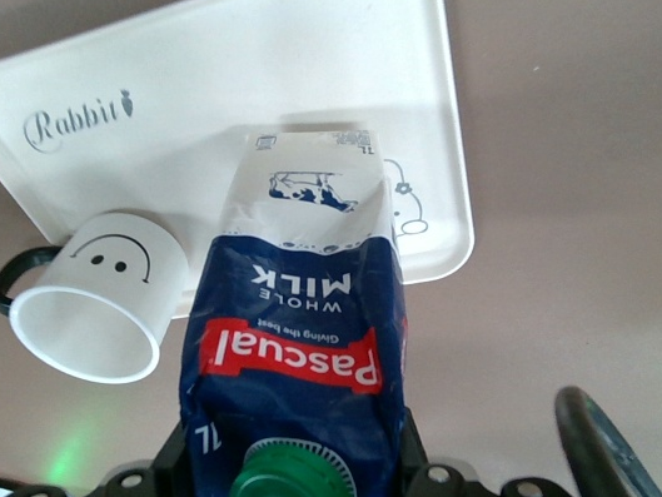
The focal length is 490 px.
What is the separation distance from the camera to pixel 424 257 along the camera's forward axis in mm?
355

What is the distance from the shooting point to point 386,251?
0.181m

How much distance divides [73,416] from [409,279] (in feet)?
1.446

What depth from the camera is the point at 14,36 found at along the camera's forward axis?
284 millimetres

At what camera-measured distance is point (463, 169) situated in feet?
1.000

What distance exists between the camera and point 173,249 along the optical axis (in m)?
0.353

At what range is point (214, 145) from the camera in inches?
12.35

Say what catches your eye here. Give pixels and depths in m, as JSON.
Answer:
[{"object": "little cartoon animal drawing", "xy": [404, 207], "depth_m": 0.330}, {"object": "milk carton", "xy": [294, 362], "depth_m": 0.138}]

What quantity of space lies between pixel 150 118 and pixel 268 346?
0.220 meters

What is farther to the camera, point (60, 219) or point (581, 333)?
point (581, 333)

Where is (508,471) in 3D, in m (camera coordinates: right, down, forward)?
(0.203, 0.254, 0.548)

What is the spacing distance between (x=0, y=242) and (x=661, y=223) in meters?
0.496

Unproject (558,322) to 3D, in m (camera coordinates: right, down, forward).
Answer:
(0.186, 0.060, 0.393)

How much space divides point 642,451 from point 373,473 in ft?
1.693

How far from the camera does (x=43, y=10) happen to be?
0.894ft

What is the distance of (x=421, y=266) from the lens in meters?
0.359

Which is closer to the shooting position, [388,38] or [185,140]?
[388,38]

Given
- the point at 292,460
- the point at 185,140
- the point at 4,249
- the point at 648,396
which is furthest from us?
the point at 648,396
